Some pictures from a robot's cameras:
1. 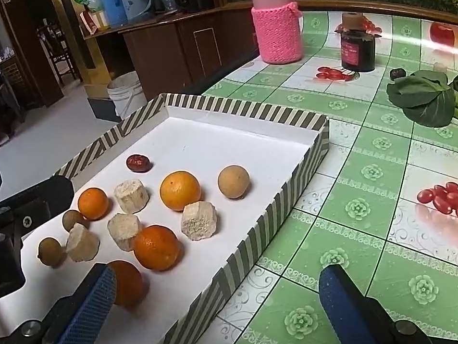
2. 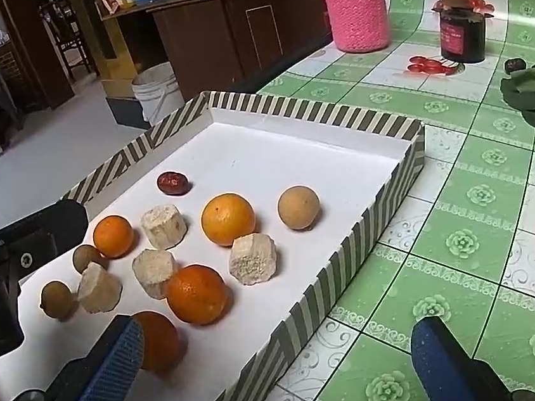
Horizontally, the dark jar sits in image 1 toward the right.
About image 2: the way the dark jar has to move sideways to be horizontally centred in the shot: left.
